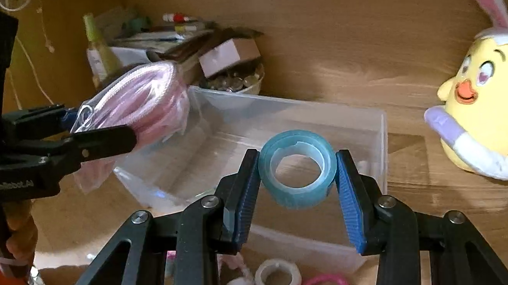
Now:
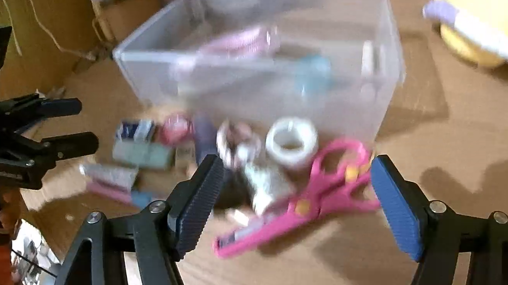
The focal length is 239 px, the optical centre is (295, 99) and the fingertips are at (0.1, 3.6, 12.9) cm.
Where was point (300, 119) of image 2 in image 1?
[285, 262]
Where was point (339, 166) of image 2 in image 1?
out of view
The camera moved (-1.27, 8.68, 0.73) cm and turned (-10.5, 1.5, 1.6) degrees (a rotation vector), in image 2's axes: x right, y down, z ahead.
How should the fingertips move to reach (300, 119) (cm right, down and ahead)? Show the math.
Match in image 1: (285, 262)
Lens distortion: too large to triangulate
Estimated depth ≈ 18.9 cm
Right of the camera = (x - centre x) × depth / focal length = (300 - 295) × 18.9 / 239 = 0.4 cm
Down from the camera = (y - centre y) × depth / focal length = (119 - 99) × 18.9 / 239 = 1.6 cm
From the fingertips = (right, down, depth) - fingertips = (0.4, 1.6, 18.9) - (0.1, 3.6, 12.9) = (0.3, -2.0, 6.0) cm
Between the fingers? no
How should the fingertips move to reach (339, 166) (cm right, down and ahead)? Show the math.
Match in image 1: out of view, so can't triangulate
Estimated depth ≈ 16.9 cm
Right of the camera ≈ 3.2 cm
Down from the camera ≈ 5.0 cm
From the fingertips = (right, down, depth) - fingertips = (3.2, 5.0, 16.9) - (0.1, 3.6, 12.9) = (3.1, 1.4, 4.0) cm
Between the fingers? no
